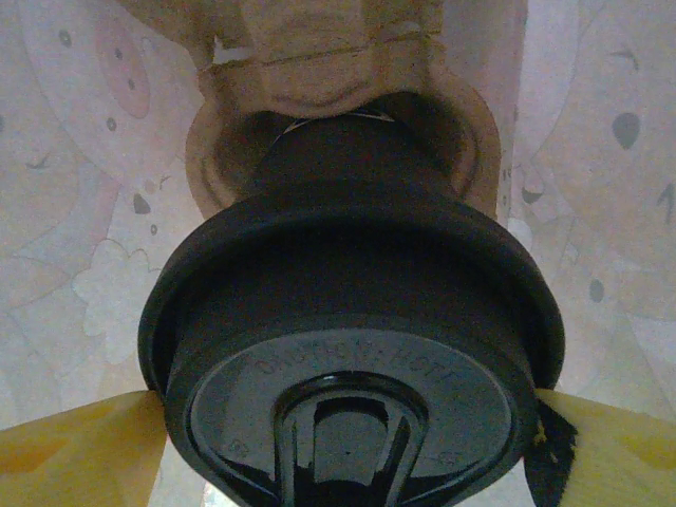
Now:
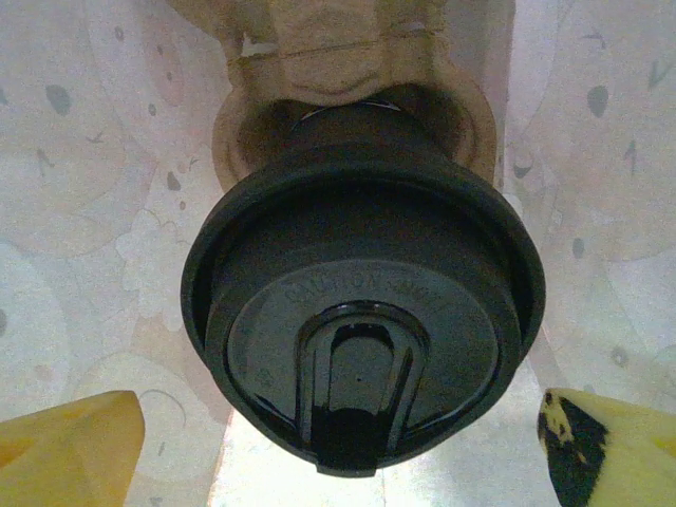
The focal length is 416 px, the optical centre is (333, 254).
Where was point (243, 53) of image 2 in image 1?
[215, 60]
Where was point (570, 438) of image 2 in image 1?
on the gripper
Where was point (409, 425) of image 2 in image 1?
[407, 493]
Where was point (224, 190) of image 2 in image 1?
[199, 211]
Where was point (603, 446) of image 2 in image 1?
on the gripper
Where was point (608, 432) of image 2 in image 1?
on the gripper
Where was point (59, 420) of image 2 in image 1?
on the gripper
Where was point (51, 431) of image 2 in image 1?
on the gripper
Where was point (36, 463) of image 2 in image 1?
on the gripper
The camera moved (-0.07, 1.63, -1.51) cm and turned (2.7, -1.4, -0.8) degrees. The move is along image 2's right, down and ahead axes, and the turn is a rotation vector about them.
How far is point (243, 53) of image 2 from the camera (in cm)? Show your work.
In image 1: (215, 60)
Lens distortion: small
With the camera's turn undone = (215, 60) rotated by (-2.7, 1.4, 0.8) degrees = (231, 83)
Parallax in y = 83 - 53 = 30 px
Pixels from centre = 83 - 254 = -171 px
Depth = (focal length * move down - pixels from centre * move ahead) / parallax = (416 * 1.63 - (-171) * (-1.51)) / 30 = (678.08 - 258.21) / 30 = 419.87 / 30 = 14.0 cm
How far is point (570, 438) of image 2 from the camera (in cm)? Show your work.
In image 1: it moves with the camera, so can't triangulate
Depth by eye: about 8.1 cm
